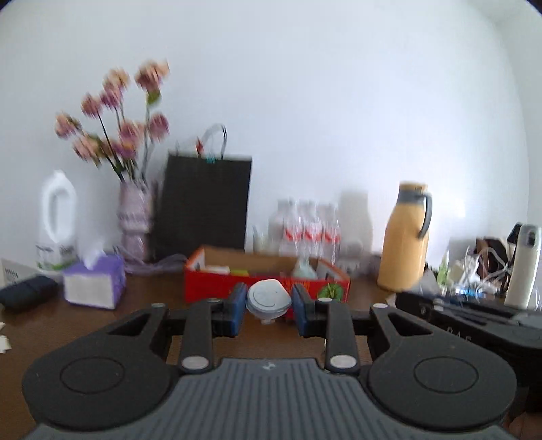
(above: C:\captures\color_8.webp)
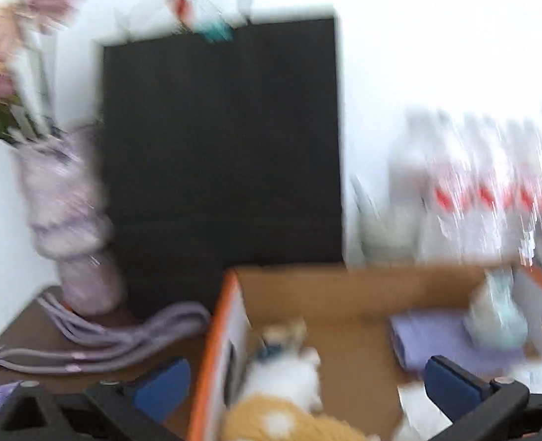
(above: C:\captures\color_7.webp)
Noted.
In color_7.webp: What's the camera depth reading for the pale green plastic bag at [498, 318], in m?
0.294

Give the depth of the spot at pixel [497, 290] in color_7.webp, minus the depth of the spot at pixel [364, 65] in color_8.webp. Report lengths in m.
-0.463

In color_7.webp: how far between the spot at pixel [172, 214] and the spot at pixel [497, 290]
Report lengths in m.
0.339

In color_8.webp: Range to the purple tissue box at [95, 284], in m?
0.345

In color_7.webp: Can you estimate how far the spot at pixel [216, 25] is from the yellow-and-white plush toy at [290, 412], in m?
0.342

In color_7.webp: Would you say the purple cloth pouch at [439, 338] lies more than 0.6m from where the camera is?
no

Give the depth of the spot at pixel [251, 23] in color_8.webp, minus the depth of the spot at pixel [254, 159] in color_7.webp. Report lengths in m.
0.364

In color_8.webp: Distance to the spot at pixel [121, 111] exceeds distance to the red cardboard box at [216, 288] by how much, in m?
0.262

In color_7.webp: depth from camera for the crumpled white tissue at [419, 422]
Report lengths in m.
0.226

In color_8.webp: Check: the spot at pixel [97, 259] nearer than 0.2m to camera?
no

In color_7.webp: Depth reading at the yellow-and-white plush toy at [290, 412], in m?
0.218

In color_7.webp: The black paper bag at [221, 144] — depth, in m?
0.354

